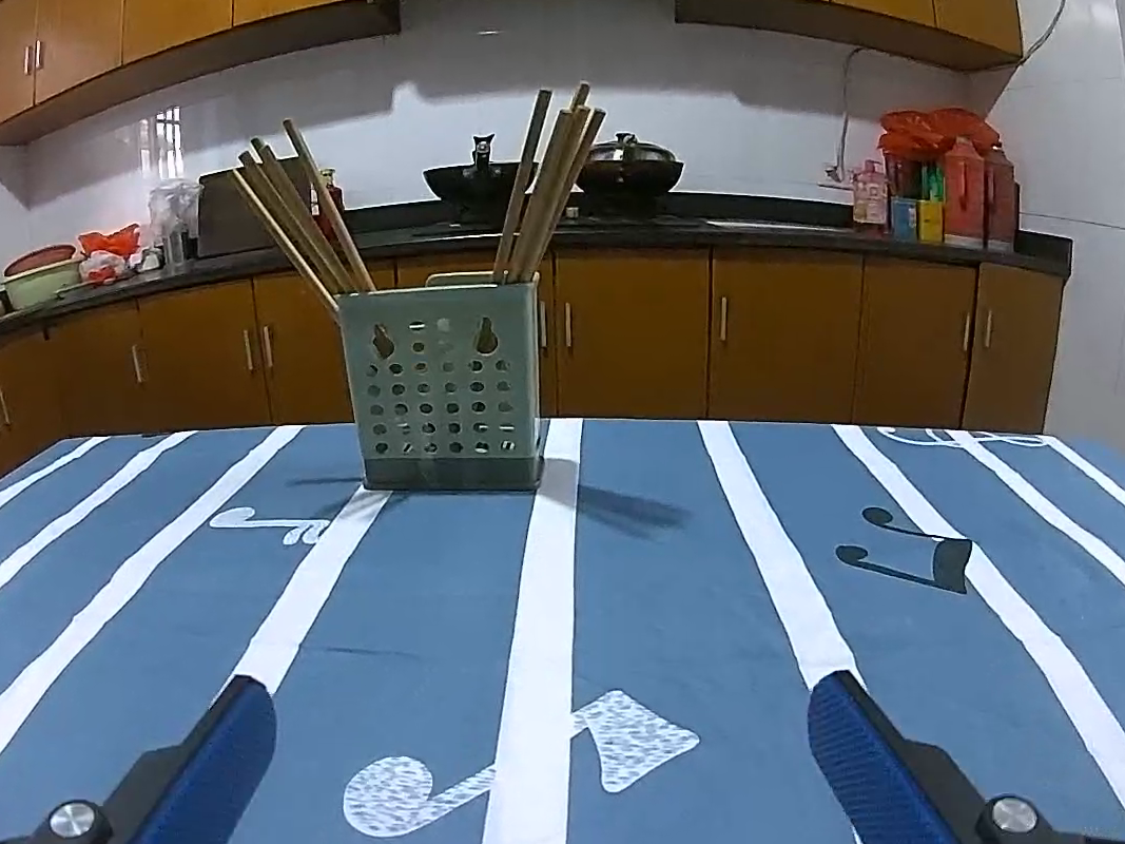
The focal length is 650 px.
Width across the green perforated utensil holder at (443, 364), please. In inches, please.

5.2 inches

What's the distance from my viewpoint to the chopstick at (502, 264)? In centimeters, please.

38.1 centimeters

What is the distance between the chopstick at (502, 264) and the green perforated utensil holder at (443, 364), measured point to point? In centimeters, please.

8.0 centimeters

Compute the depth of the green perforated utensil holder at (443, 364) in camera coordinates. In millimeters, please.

422 millimeters

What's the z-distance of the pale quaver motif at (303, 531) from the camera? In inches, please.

16.2 inches

